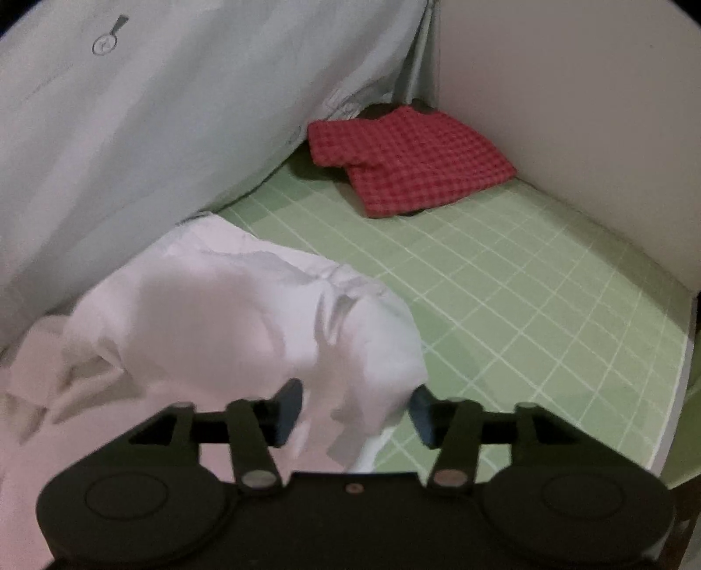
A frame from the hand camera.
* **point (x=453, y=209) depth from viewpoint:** 39 centimeters
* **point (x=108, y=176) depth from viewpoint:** 26 centimeters
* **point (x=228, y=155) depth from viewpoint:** 36 centimeters
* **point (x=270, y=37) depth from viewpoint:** 28 centimeters
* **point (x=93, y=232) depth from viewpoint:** 29 centimeters
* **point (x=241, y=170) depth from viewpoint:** 40 centimeters
